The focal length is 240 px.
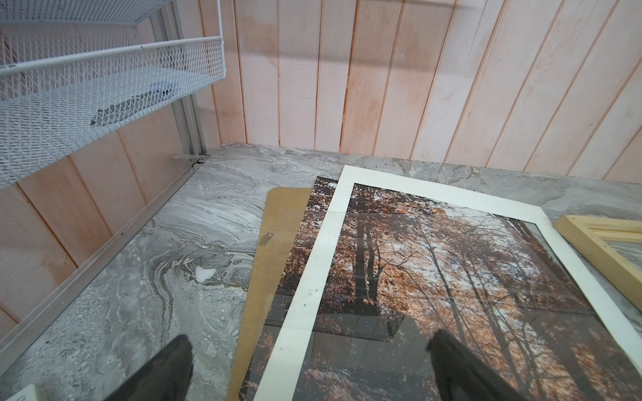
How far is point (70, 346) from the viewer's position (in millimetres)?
179

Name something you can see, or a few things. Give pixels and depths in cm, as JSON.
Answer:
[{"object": "brown backing board", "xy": [274, 254], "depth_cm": 26.8}, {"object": "white mat", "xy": [308, 283], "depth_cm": 24.1}]

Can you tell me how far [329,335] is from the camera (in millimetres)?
204

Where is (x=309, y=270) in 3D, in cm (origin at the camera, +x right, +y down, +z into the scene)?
(-1.3, 6.9, 25.4)

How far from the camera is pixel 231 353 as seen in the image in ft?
0.613

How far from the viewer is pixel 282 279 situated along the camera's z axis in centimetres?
24.3

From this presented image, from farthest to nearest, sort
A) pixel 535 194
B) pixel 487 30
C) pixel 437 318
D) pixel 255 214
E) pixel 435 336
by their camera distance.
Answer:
1. pixel 535 194
2. pixel 487 30
3. pixel 255 214
4. pixel 437 318
5. pixel 435 336

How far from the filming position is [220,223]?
0.986ft

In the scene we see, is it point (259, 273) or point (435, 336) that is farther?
point (259, 273)

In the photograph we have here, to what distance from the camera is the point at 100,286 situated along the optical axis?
22.1 cm

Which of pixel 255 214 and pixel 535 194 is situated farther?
pixel 535 194

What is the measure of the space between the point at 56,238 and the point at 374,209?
0.380 m

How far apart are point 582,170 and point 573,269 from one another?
293mm

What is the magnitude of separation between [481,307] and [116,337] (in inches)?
12.75

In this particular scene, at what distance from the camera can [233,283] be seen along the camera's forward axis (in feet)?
0.777

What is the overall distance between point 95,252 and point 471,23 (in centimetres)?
60.3

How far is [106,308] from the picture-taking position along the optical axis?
20.5 centimetres

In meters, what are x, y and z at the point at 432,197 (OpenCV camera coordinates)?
(0.169, -0.003, 0.379)
